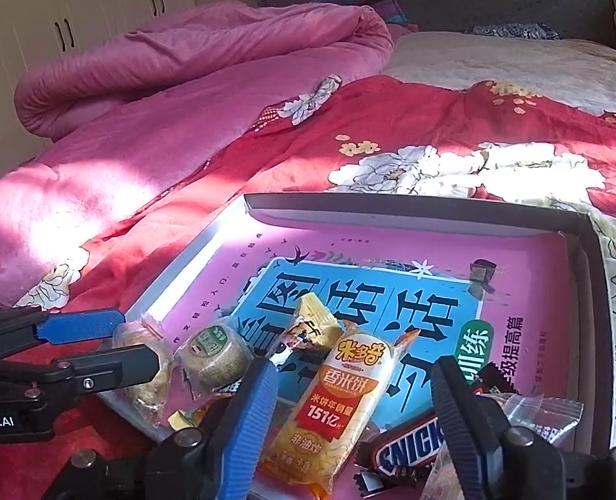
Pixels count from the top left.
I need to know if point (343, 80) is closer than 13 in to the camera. nope
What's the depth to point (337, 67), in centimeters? ~72.4 cm
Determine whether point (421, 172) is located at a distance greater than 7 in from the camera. yep
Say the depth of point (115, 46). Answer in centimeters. ~67.4 cm
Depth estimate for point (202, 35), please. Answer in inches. ~28.3 in
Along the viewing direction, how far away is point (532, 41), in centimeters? ~110.2 cm
